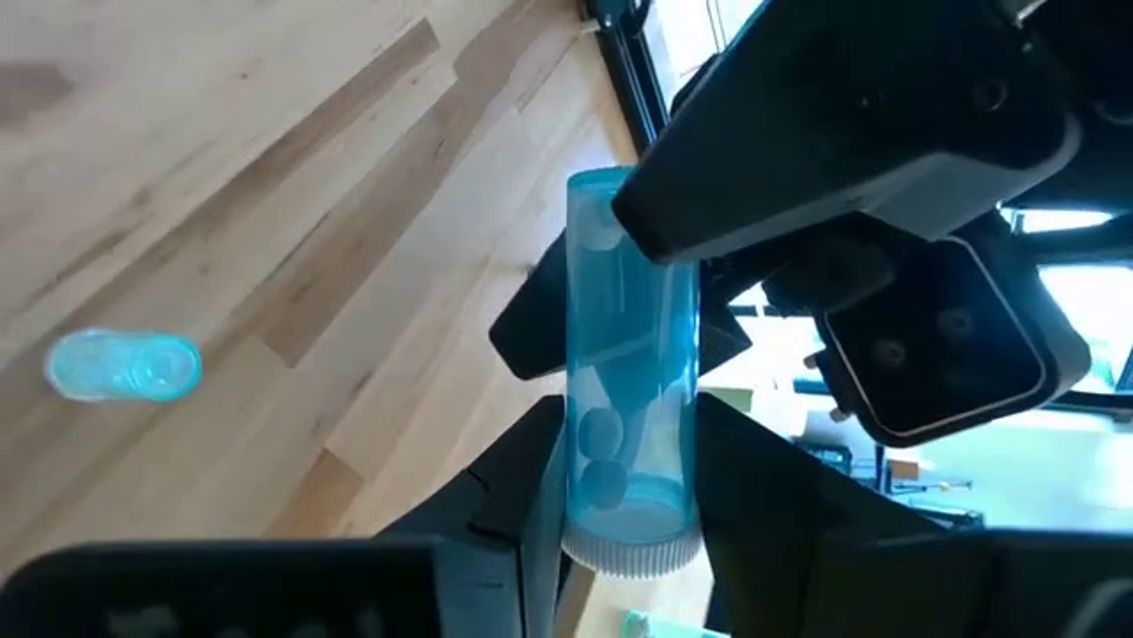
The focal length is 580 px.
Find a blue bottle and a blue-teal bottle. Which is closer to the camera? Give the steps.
Blue bottle: pixel (631, 534), depth ≈ 9.0 cm
Blue-teal bottle: pixel (108, 364), depth ≈ 19.1 cm
Compare the depths: 9.0 < 19.1
Answer: blue bottle
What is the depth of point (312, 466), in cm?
31.4
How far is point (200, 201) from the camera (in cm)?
26.1
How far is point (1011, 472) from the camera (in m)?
3.540
